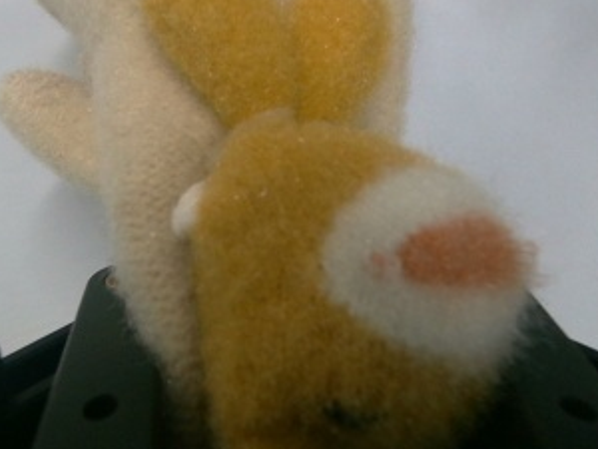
What distance separates the fuzzy glove @ (x=299, y=284) from the camera? (in centimeters)
Answer: About 5.9 cm.
Can you tell me whether the spot at pixel (x=333, y=250) or the spot at pixel (x=517, y=158) is closer to the camera?
Answer: The spot at pixel (x=333, y=250).
Which has the larger distance to the camera, the spot at pixel (x=64, y=208) or the spot at pixel (x=595, y=32)?
Answer: The spot at pixel (x=595, y=32).
Depth-wise, the spot at pixel (x=30, y=80) or the spot at pixel (x=98, y=346): which comes first?
Answer: The spot at pixel (x=98, y=346).
I want to know how far the spot at pixel (x=22, y=158) is from the camera. (in centimeters)
Answer: About 11.7 cm.
Give me the direct distance from the spot at pixel (x=333, y=250) to the fuzzy glove @ (x=299, y=284). (in centimeters)
Answer: About 0.6 cm.
Tell me how far it is between the spot at pixel (x=517, y=158) and the spot at pixel (x=595, y=32). (in centimeters)
Answer: About 5.2 cm.
